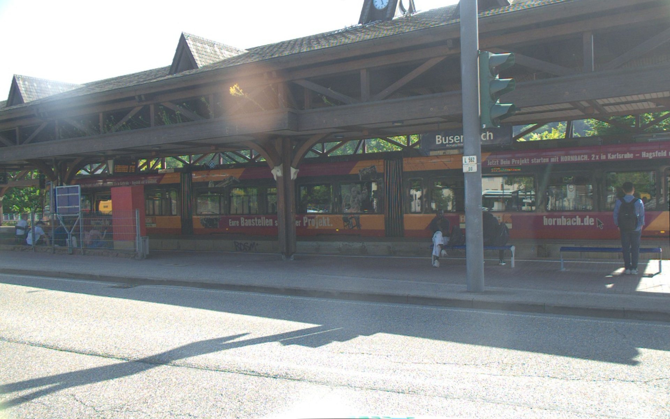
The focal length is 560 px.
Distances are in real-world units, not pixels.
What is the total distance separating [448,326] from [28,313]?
615cm

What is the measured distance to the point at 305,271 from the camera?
41.2ft

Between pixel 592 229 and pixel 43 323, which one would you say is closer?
pixel 43 323

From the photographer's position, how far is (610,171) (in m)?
18.1

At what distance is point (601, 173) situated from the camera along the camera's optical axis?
59.8ft

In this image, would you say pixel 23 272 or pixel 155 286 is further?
pixel 23 272

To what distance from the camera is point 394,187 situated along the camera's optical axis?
71.6 feet

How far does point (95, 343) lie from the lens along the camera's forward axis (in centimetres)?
643

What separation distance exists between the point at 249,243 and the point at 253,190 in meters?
4.42

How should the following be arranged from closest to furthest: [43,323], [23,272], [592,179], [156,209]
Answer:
[43,323] < [23,272] < [592,179] < [156,209]

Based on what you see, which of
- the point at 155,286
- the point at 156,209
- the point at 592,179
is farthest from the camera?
the point at 156,209

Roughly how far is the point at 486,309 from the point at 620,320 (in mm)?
1749

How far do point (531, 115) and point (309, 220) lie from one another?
13316 mm

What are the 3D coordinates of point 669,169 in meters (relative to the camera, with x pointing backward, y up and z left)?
(-17.33, 1.07, -10.13)

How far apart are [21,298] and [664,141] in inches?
695

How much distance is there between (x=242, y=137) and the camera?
13691mm

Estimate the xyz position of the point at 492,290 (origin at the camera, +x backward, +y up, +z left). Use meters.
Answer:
(-9.33, -1.33, -2.52)

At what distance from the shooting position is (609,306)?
7716 millimetres

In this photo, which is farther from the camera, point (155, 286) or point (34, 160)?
point (34, 160)

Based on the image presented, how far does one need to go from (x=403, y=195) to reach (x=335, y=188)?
3.07 meters

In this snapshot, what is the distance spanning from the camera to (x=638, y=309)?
24.4 ft

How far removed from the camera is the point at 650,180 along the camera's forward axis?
17.5 meters

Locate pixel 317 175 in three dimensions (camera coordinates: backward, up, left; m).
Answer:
(-23.63, 1.24, 0.99)
